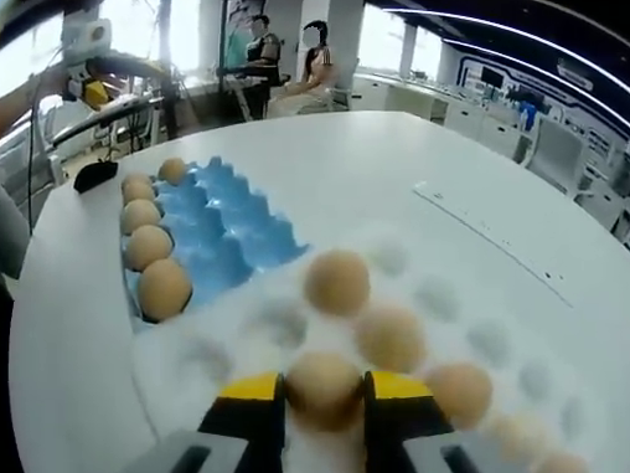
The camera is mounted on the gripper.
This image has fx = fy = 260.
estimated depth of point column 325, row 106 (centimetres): 196.9
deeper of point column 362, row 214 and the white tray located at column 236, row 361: point column 362, row 214
